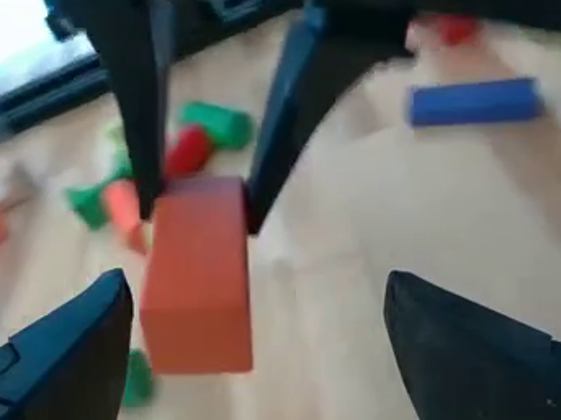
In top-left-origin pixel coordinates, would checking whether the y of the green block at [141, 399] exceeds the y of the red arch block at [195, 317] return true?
Yes

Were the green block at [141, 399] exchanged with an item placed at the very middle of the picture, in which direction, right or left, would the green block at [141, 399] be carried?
Right

